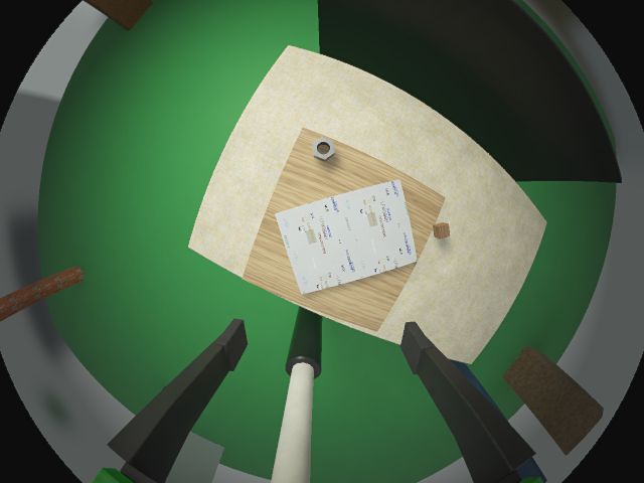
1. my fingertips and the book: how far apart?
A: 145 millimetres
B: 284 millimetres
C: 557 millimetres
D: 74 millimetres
B
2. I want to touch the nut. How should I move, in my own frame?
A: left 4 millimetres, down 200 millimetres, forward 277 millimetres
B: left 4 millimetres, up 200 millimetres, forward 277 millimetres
B
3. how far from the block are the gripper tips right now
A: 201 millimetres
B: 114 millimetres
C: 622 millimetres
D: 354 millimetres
D
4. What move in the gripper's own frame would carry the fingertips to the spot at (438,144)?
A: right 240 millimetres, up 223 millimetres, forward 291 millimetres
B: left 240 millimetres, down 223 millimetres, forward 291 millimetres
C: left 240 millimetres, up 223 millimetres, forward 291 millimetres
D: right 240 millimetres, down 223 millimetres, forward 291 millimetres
A
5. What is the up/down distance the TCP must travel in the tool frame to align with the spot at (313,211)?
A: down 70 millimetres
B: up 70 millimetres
B
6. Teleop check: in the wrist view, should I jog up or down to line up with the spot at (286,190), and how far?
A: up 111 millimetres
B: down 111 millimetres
A
